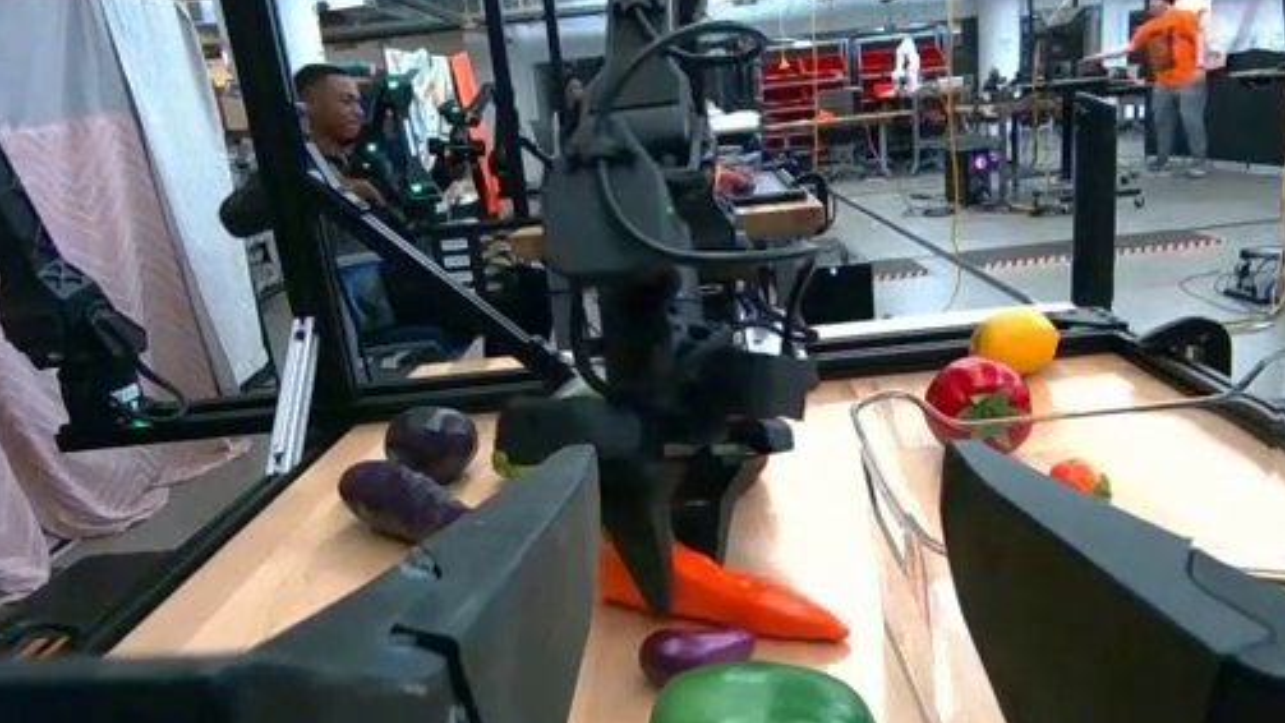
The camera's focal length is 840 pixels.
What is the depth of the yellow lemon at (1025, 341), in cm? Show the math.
Physical size: about 6.3 cm
Opposite edges: (982, 322), (1052, 353)
Size in the image = sqrt((1052 - 982)^2 + (353 - 322)^2) = 77 px
Depth = focal length * physical size / size in the image = 840 * 6.3 / 77 = 68.7 cm
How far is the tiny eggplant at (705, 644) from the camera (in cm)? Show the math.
Physical size: about 5.0 cm
Opposite edges: (643, 663), (746, 632)
Size in the image = sqrt((746 - 643)^2 + (663 - 632)^2) = 108 px
Depth = focal length * physical size / size in the image = 840 * 5.0 / 108 = 38.9 cm
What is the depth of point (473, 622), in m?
0.06
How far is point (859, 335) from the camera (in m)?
0.83
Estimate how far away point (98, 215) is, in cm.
291.4
